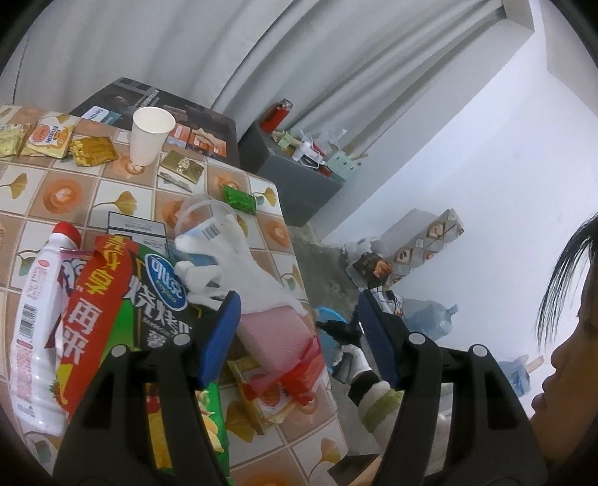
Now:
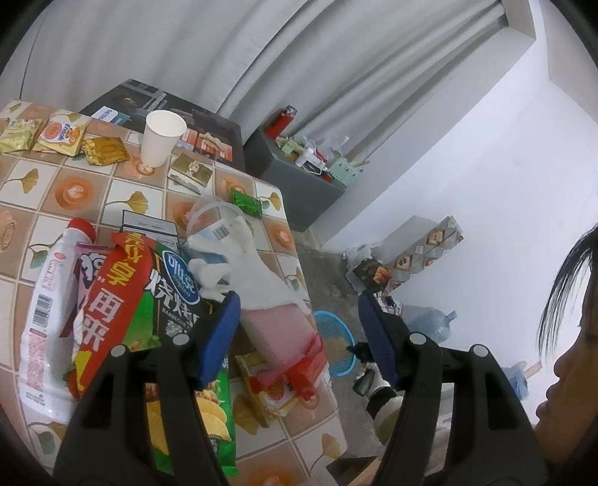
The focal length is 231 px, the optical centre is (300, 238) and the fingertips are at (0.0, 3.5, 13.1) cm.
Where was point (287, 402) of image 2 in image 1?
[284, 408]
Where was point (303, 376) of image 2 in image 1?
[299, 381]
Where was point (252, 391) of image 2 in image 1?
[246, 397]
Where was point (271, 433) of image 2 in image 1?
[267, 440]
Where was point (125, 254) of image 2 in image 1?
[104, 261]
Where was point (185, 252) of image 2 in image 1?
[174, 254]
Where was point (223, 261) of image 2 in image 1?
[212, 262]
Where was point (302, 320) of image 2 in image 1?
[298, 322]
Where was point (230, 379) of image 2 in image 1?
[221, 386]
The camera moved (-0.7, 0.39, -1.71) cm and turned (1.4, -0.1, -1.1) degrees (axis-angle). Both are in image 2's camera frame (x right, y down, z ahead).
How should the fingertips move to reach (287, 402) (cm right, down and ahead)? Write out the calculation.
Same point in image 1: (284, 408)
Lens distortion: too large to triangulate
Estimated depth: about 22.2 cm
Right of the camera: about -1.5 cm
Down from the camera: about 19.5 cm
Offset = (right, down, depth) - fingertips = (-1.5, 19.5, 22.2) - (0.0, 3.5, 13.1) = (-1.5, 16.0, 9.1) cm
Between the fingers? no
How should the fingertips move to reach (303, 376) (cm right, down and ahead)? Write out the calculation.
Same point in image 1: (299, 381)
Lens distortion: too large to triangulate
Estimated depth: about 22.5 cm
Right of the camera: about 0.4 cm
Down from the camera: about 15.5 cm
Offset = (right, down, depth) - fingertips = (0.4, 15.5, 22.5) - (0.0, 3.5, 13.1) = (0.4, 12.0, 9.4) cm
Between the fingers? no
